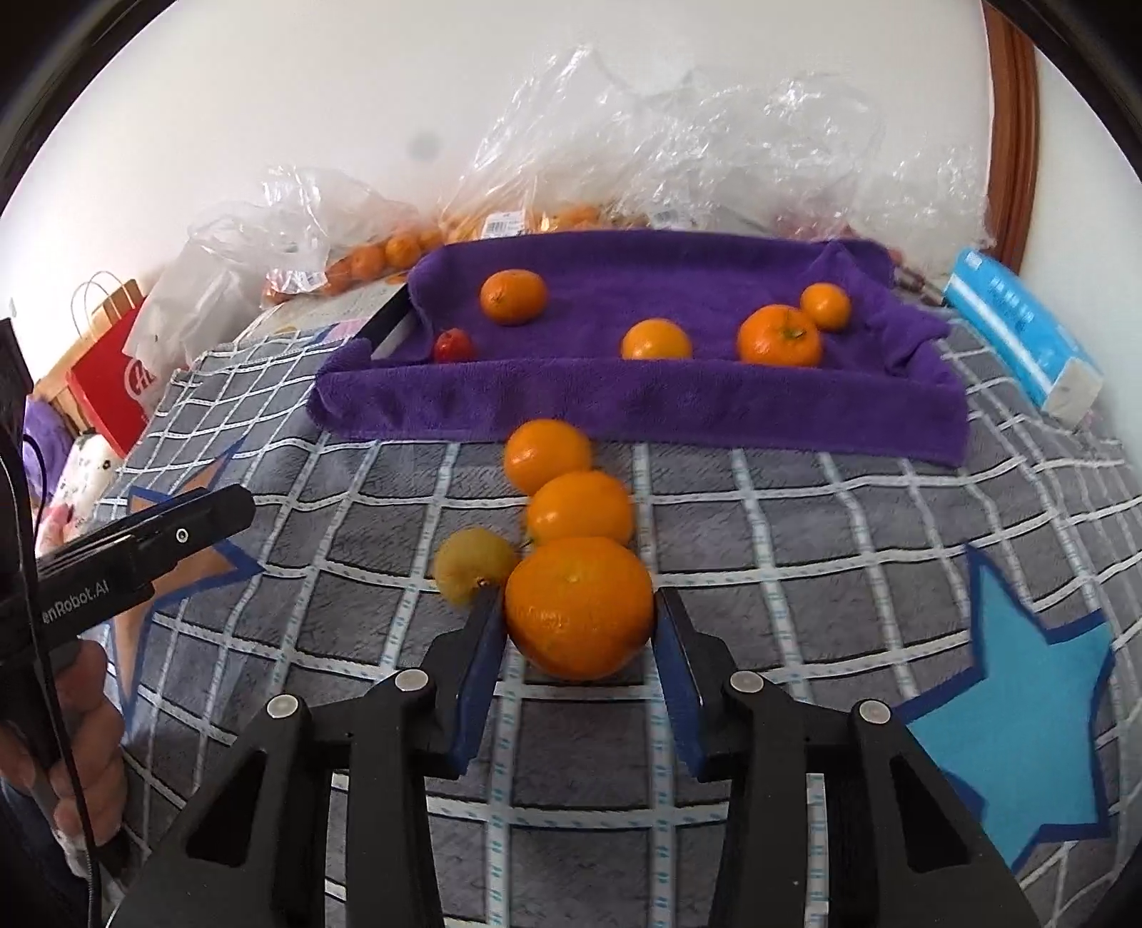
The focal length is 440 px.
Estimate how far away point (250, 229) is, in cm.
27.7
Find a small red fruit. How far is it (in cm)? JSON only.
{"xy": [454, 346], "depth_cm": 22.3}
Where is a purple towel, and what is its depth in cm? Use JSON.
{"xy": [882, 394], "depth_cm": 15.4}
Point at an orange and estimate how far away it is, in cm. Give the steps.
Pixel: (580, 597)
Edge pixels: (505, 609), (653, 609)
Apparent size = 653 − 505 = 148 px
Real size ≈ 3.7 cm
Distance = focal length × real size ÷ apparent size = 440 × 3.7 ÷ 148 = 11.0 cm
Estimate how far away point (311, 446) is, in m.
0.204
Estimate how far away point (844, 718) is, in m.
0.066
